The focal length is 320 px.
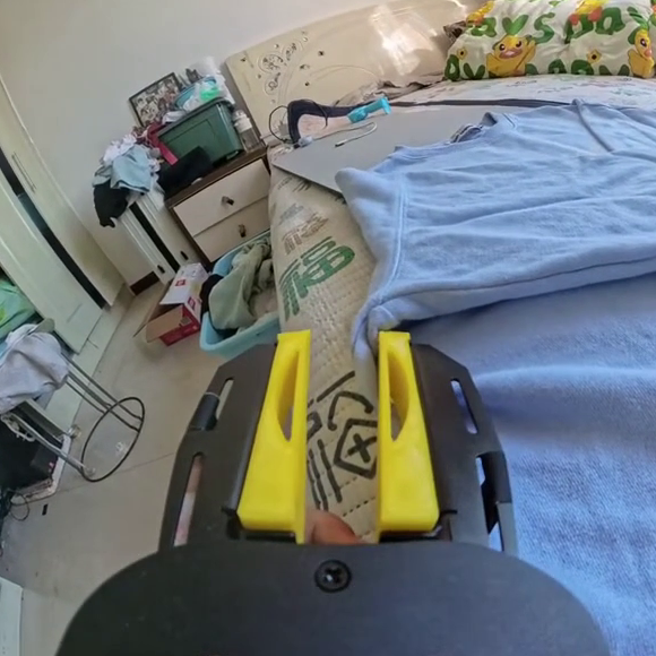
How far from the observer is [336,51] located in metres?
1.73

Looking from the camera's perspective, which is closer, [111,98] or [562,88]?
[562,88]

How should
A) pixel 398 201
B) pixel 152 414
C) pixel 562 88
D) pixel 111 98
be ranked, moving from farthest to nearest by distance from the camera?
pixel 111 98, pixel 152 414, pixel 562 88, pixel 398 201

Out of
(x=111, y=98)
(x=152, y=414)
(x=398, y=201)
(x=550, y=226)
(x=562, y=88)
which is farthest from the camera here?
(x=111, y=98)

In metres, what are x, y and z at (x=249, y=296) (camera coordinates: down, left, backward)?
(-0.087, 0.222, -0.878)

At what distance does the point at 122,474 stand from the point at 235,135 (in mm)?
1976

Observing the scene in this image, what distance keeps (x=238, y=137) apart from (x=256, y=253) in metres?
1.41

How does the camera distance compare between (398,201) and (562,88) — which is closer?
(398,201)

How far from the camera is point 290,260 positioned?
418 mm

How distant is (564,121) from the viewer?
14.92 inches

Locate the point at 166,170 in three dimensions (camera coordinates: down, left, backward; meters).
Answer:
(-0.949, 0.984, -1.651)

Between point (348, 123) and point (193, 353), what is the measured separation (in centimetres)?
133.5

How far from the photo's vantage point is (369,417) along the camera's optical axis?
7.01 inches

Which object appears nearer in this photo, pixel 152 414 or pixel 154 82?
pixel 152 414

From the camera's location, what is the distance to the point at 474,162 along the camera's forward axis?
13.51 inches

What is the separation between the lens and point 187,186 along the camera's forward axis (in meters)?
1.70

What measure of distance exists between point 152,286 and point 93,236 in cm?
68.7

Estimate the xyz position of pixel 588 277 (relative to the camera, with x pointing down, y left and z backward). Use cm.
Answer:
(-2.9, -15.0, -14.4)

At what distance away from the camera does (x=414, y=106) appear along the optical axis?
1.11 meters

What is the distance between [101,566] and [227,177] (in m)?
1.88

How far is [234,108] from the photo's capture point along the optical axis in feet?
5.78

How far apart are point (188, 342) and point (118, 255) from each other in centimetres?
150.1

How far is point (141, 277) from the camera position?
2.51 m
